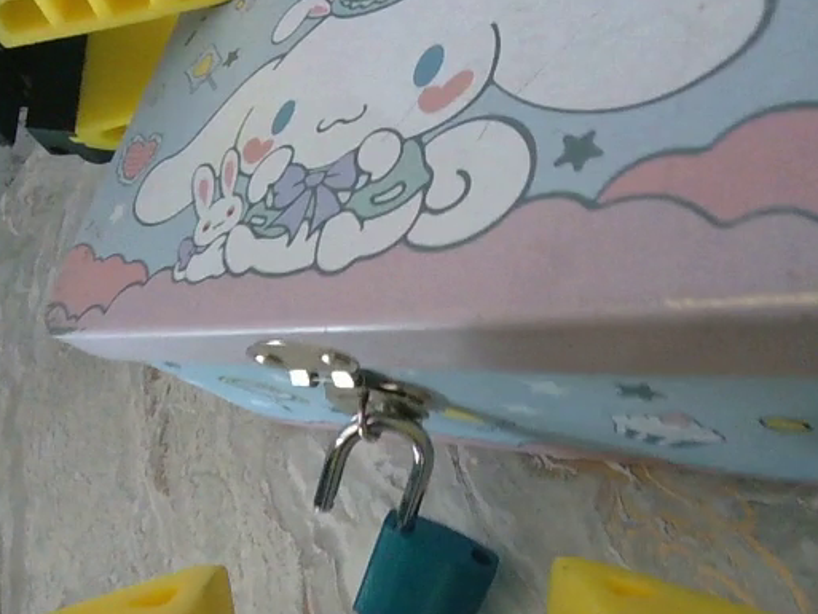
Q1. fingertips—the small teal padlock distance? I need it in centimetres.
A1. 2.8

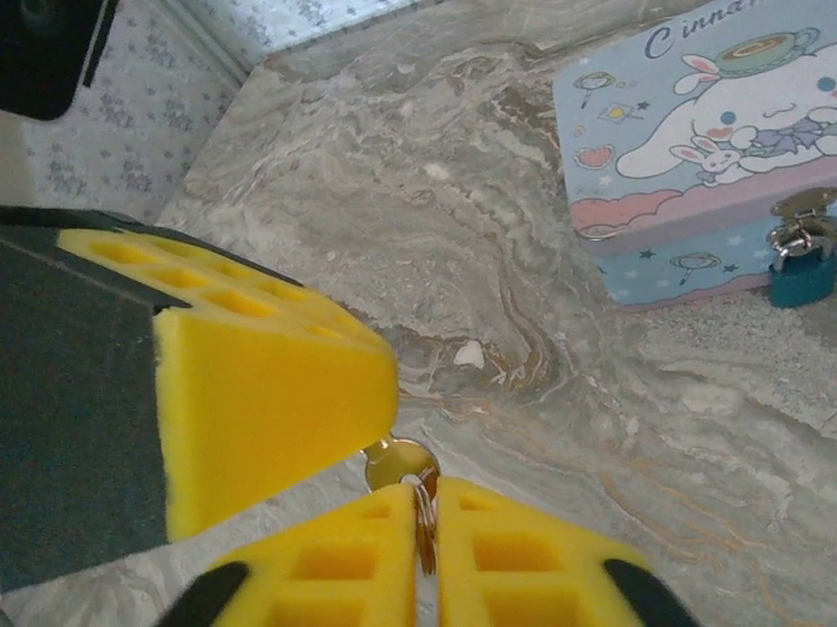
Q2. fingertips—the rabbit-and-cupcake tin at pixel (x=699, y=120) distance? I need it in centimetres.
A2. 22.0

